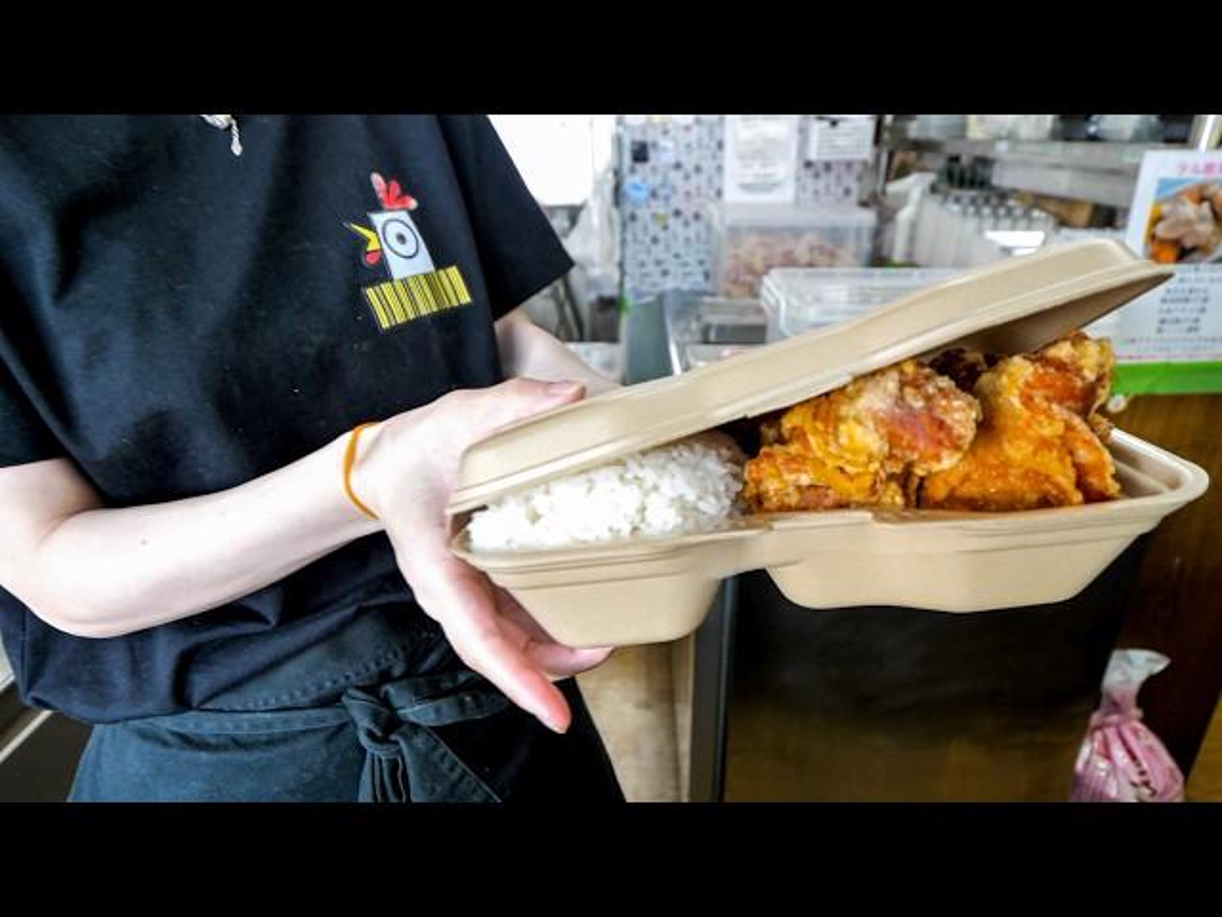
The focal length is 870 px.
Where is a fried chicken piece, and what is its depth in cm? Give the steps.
Pixel: (862, 442)
Edges: (743, 490), (974, 400)
Size in the image = √((974 − 743)² + (490 − 400)²) = 248 px
Real size ≈ 8.3 cm
Distance from the camera = focal length × real size ÷ size in the image = 870 × 8.3 ÷ 248 = 29.1 cm
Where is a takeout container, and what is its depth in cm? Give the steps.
Pixel: (833, 539)
Edges: (455, 551), (1194, 465)
Size in the image = √((1194 − 455)² + (551 − 465)²) = 744 px
Real size ≈ 23.5 cm
Distance from the camera = focal length × real size ÷ size in the image = 870 × 23.5 ÷ 744 = 27.5 cm
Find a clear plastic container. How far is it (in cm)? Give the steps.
Pixel: (835, 295)
Edges: (766, 306), (957, 272)
Size in the image = √((957 − 766)² + (306 − 272)²) = 194 px
Real size ≈ 14.2 cm
Distance from the camera = focal length × real size ÷ size in the image = 870 × 14.2 ÷ 194 = 63.7 cm
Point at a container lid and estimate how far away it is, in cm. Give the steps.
Pixel: (816, 365)
Edges: (461, 474), (1171, 268)
Size in the image = √((1171 − 461)² + (474 − 268)²) = 739 px
Real size ≈ 22.4 cm
Distance from the camera = focal length × real size ÷ size in the image = 870 × 22.4 ÷ 739 = 26.4 cm
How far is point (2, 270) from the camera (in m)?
0.296
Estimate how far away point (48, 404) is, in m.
0.301
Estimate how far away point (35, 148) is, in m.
0.297
